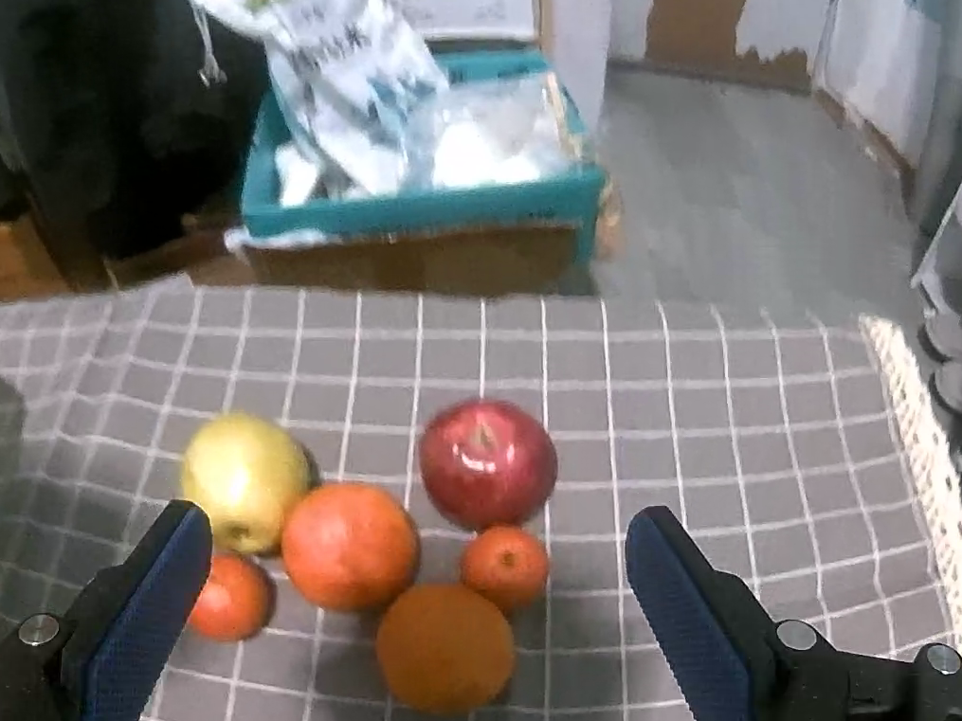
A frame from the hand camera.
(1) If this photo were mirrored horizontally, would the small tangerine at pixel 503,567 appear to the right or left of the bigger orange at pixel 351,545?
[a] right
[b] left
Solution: b
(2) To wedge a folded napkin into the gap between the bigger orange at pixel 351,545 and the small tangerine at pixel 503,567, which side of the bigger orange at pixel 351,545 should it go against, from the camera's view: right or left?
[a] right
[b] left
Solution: a
